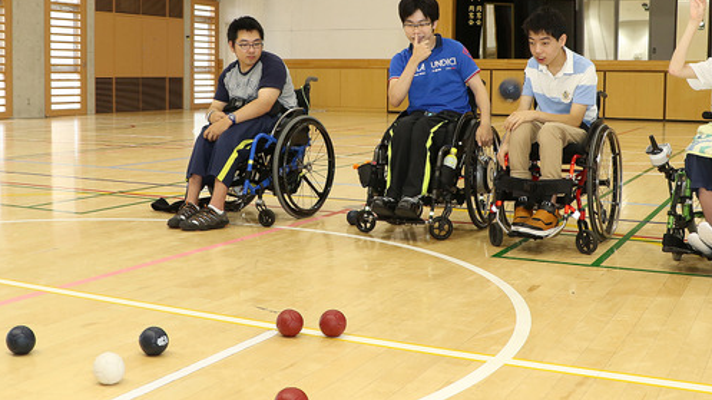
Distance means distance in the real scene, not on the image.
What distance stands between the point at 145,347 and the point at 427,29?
2.38 metres

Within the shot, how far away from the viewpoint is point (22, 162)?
7.57 meters

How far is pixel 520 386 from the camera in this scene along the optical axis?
229cm

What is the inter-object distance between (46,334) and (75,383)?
46 cm

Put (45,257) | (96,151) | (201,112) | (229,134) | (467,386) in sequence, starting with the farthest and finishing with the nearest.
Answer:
(201,112)
(96,151)
(229,134)
(45,257)
(467,386)

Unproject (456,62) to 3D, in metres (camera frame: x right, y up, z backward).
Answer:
(0.48, 0.65, -4.42)

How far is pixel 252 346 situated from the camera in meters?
2.62

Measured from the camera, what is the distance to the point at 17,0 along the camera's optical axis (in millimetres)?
13903

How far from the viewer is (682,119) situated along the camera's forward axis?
1406cm

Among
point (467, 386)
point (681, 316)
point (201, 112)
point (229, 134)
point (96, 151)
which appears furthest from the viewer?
point (201, 112)

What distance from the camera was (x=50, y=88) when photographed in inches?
580

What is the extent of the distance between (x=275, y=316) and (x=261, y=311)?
0.07 meters

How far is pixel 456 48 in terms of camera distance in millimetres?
4459

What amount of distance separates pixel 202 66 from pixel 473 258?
14518 mm

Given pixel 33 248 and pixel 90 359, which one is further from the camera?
pixel 33 248

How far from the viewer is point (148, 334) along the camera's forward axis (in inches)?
98.3

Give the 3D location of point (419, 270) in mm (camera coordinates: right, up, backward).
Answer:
(247, -275, -3654)

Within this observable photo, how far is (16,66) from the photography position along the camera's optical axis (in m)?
14.1

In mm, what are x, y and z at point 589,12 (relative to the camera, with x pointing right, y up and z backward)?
(4237, 3405, -16756)

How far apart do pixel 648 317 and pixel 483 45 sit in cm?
1308

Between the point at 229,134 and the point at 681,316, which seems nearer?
the point at 681,316

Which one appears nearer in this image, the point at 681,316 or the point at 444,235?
the point at 681,316

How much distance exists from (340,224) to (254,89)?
0.83m
